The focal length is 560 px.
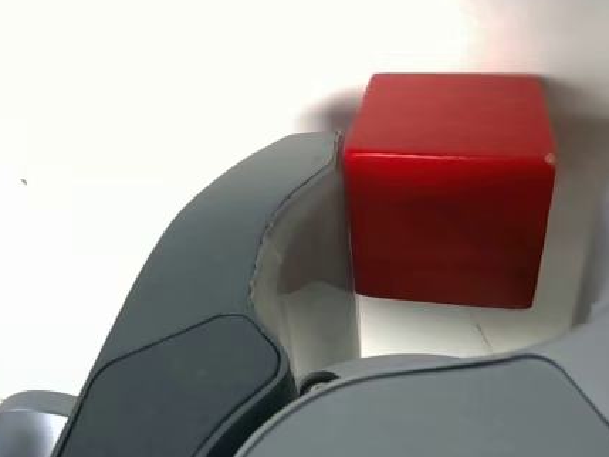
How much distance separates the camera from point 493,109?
0.361 feet

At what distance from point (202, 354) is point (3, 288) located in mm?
198

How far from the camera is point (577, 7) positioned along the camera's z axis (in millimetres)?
115

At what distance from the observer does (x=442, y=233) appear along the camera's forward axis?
0.105 m

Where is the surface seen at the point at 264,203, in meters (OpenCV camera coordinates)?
(-0.007, -0.004, 0.096)

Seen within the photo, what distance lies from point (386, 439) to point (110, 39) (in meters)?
0.133

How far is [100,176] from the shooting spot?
18.3cm

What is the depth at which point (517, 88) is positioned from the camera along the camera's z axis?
0.388ft

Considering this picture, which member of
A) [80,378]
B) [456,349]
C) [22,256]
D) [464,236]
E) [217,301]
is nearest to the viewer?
[217,301]

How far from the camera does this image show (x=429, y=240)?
0.351 ft

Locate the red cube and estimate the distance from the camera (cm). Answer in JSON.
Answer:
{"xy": [449, 189], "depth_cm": 10.0}

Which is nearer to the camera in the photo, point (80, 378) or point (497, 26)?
point (497, 26)

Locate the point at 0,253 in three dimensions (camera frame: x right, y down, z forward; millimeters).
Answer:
(-117, 9, 222)

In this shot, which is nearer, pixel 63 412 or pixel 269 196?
pixel 269 196

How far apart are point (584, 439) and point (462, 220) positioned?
5.4 cm

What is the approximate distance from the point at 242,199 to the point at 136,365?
3.5cm

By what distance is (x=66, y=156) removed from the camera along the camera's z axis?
0.595 feet

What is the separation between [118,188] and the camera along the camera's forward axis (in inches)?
7.25
